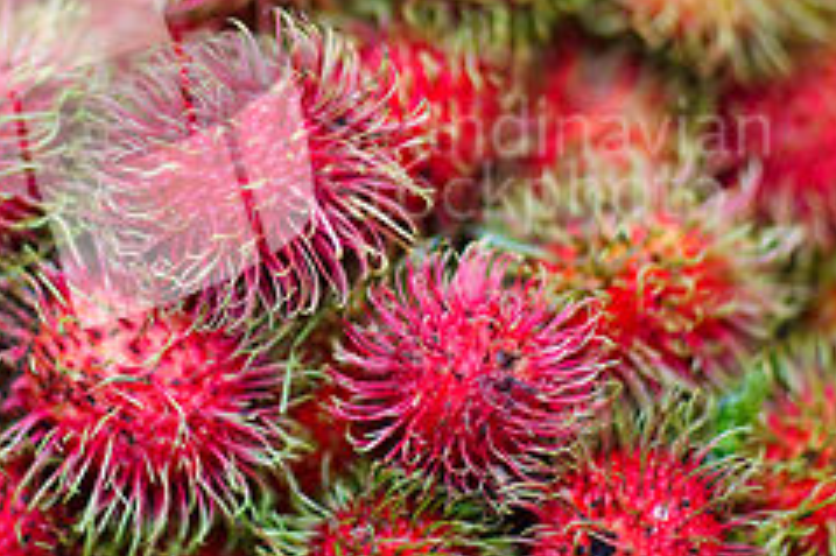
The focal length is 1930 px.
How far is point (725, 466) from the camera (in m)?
0.37
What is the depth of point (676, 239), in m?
0.38
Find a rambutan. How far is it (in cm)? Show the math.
Pixel: (253, 173)
Edge pixels: (99, 190), (418, 152)
Size in the image = sqrt((418 - 99)^2 + (190 - 152)^2) = 321 px
Physical size ≈ 5.9 cm
Distance from the camera = focal length * physical size / size in the image = 1930 * 5.9 / 321 = 35.5 cm
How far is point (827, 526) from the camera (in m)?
0.37
